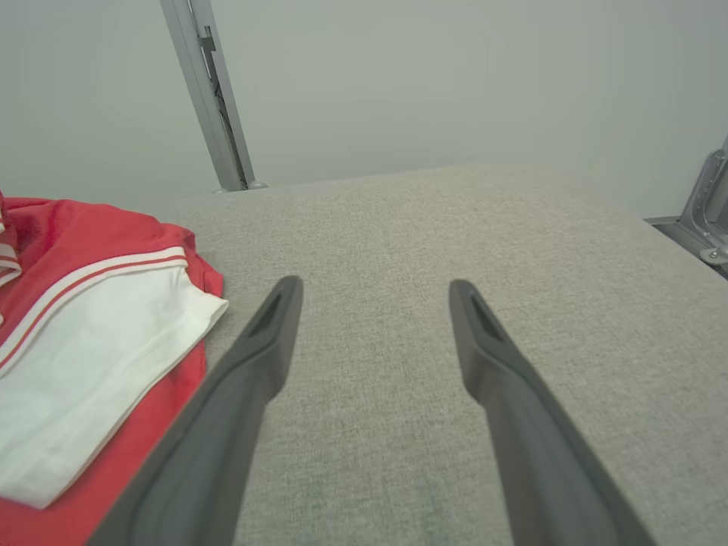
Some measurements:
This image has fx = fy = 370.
**Compare the depth of the spot at 399,366 and the spot at 217,427; which is closer to the camera?**
the spot at 217,427

**Estimate depth: the garment near 78,334.**
192 millimeters

**Check the photo: how much farther is the spot at 709,359 than the spot at 359,513?**
41 millimeters

**The spot at 111,359 and the spot at 614,96: which one is nearer to the camera?**
the spot at 111,359

**depth of the spot at 17,114**
588 millimeters

